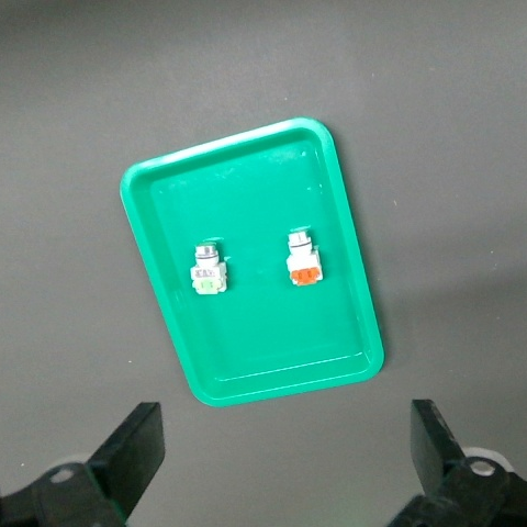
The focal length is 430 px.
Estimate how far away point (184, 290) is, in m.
0.565
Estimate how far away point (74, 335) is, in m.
0.604
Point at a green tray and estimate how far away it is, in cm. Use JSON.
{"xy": [264, 339], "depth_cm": 57.7}
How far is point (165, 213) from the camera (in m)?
0.541
